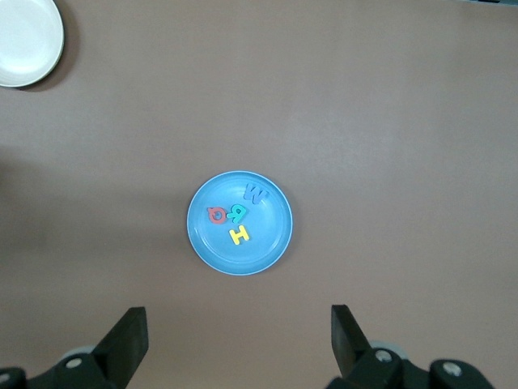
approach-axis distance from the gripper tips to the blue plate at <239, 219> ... 17 inches
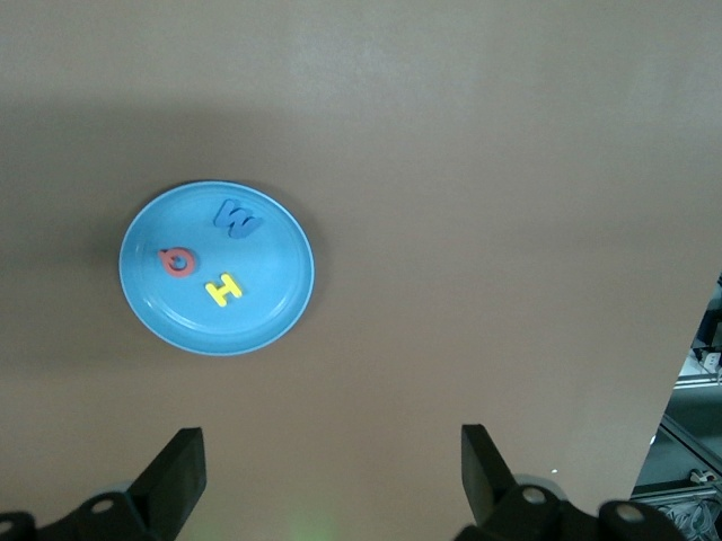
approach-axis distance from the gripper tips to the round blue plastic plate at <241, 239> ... 12 inches
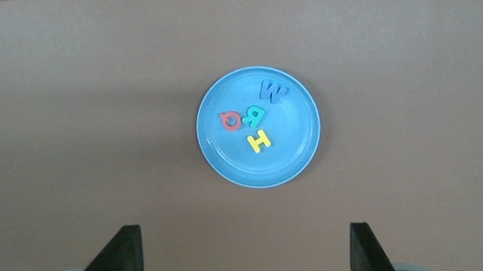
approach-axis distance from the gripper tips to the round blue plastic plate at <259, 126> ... 16 inches
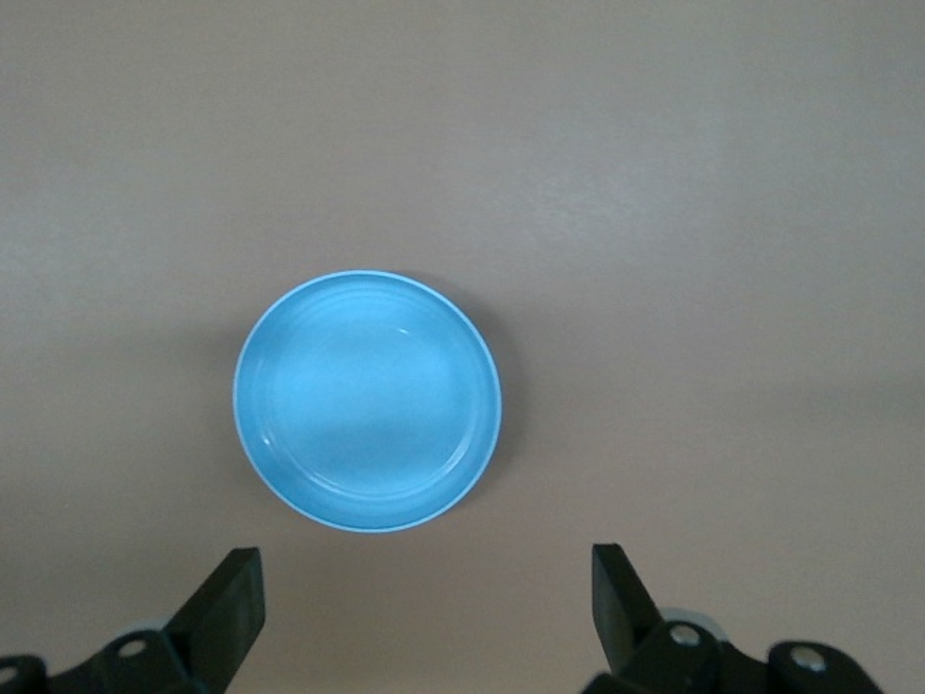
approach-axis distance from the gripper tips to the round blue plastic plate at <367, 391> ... 10 inches
